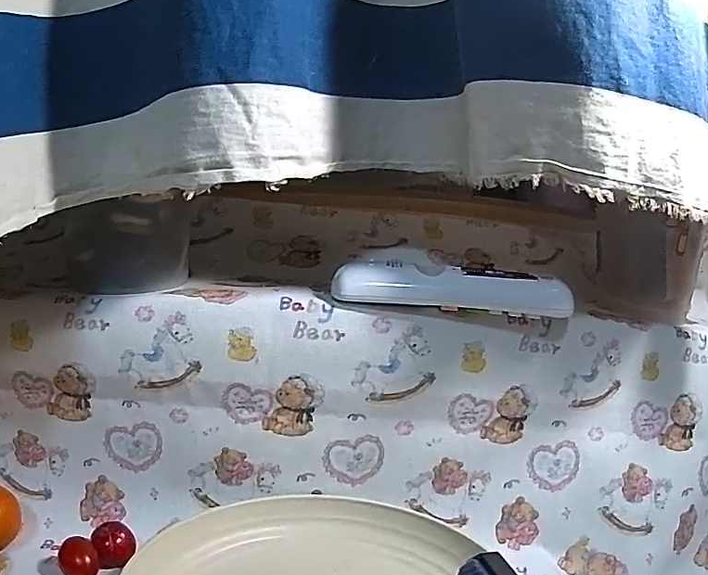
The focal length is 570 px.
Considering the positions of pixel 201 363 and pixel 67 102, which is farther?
pixel 201 363

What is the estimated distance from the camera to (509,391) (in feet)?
1.065

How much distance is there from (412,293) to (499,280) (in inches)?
1.97

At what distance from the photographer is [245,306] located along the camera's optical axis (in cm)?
30.6

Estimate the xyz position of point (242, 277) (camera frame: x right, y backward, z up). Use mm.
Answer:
(-74, -380, 7)

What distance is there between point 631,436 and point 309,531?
215 mm

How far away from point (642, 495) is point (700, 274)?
0.615 ft

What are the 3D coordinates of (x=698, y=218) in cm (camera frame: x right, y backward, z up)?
(19.0, -27.0, 4.5)

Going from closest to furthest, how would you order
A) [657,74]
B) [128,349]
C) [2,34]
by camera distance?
[2,34]
[657,74]
[128,349]

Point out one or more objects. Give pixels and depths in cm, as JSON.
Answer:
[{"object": "striped hanging cloth", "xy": [129, 44], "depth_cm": 25.1}]

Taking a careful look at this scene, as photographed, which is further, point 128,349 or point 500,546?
point 500,546

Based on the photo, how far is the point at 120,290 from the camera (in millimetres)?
309

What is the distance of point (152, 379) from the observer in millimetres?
299

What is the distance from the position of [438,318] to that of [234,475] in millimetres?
148

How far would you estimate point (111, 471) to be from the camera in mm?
304

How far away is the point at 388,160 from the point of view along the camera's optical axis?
0.354m

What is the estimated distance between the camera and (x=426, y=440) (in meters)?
0.324

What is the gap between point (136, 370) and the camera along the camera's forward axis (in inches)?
11.69
